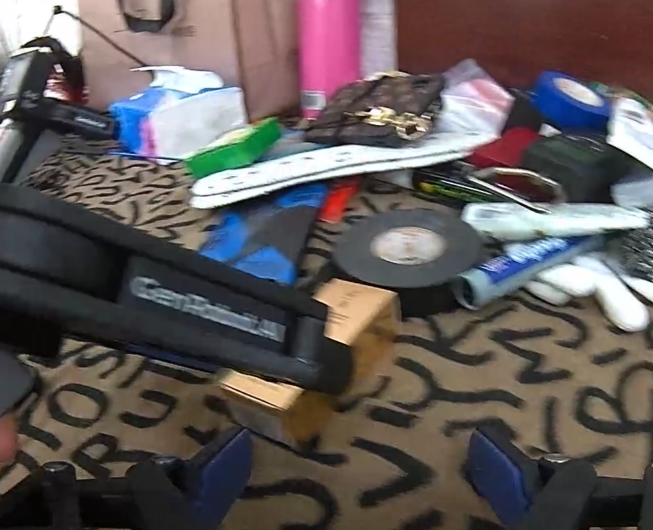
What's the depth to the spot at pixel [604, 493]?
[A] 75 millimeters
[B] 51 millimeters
[A] 75 millimeters
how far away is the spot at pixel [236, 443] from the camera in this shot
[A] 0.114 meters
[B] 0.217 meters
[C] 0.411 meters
[A] 0.114 meters
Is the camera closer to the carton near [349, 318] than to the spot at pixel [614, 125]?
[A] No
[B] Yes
[B] Yes
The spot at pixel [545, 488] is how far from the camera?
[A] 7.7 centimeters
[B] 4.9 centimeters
[A] 7.7 centimeters
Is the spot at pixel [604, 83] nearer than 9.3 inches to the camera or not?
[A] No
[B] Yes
[A] No
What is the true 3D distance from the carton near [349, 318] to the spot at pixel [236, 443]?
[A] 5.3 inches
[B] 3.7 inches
[B] 3.7 inches
